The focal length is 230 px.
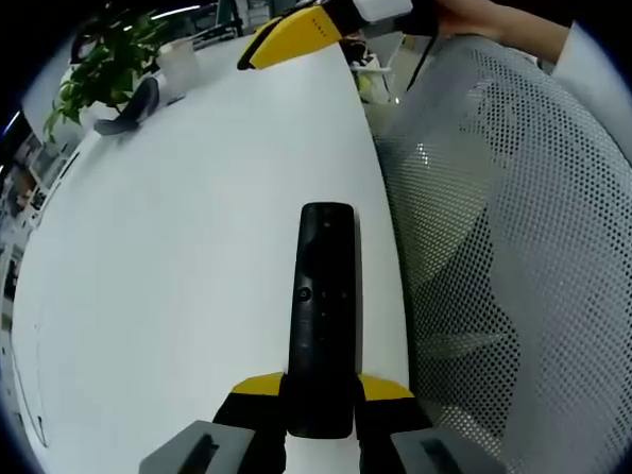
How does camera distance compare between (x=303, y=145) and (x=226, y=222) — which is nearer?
(x=226, y=222)

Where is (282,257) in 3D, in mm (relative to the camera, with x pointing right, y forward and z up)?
(-24, 158, -14)

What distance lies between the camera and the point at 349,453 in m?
0.09

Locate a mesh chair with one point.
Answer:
(526, 287)

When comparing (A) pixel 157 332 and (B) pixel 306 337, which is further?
(A) pixel 157 332

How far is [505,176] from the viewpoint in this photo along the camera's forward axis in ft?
0.38

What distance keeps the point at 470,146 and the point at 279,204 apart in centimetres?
16.4

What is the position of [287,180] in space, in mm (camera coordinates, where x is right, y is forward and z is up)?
(-25, 194, 51)

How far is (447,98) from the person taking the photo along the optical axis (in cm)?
14.7

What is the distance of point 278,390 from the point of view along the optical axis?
79 mm

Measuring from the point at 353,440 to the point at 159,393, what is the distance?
0.477 feet

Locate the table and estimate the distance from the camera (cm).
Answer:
(186, 266), 15.9 cm

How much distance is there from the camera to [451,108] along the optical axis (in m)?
0.15

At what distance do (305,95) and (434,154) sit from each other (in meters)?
0.21

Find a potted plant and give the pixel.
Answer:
(106, 64)

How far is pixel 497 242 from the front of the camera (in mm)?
126

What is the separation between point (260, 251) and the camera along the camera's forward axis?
161 mm

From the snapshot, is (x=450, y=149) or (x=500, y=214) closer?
(x=500, y=214)

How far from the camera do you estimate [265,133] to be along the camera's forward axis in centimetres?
23.6

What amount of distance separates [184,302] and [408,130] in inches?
9.74
